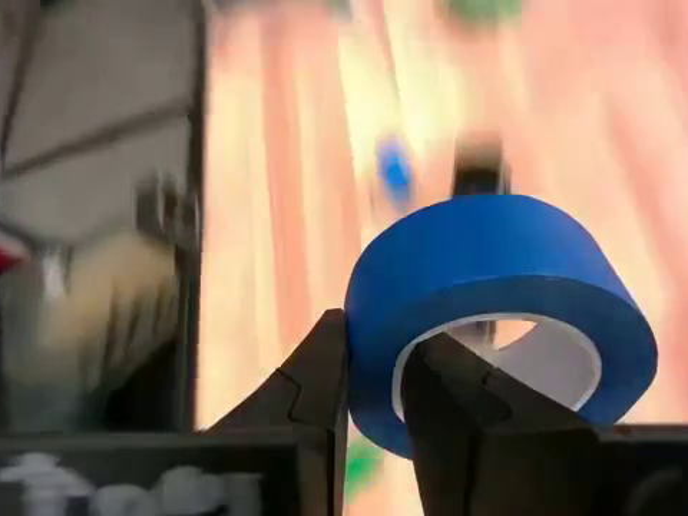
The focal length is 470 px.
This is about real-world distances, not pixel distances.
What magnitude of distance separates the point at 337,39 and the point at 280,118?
0.092 meters

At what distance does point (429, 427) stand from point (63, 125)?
8.101 ft

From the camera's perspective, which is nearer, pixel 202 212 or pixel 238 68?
pixel 202 212

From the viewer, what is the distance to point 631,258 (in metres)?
0.281

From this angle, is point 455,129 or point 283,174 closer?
point 455,129

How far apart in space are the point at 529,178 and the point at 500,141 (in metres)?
0.037

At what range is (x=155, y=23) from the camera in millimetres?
2122

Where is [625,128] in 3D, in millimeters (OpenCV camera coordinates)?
(186, -86, 309)

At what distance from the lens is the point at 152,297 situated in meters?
0.630

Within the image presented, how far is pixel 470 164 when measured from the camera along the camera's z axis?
0.335 m

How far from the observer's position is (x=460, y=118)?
1.165ft

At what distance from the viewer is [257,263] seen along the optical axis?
1.230 ft

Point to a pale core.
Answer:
(496,323)

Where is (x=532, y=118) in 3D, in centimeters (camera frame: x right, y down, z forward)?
(13.5, -10.0, 33.5)

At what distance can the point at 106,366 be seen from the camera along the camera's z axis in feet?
2.096

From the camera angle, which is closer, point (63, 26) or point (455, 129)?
point (455, 129)

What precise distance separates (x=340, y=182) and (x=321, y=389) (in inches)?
12.37

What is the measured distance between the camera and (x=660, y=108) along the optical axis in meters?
0.305
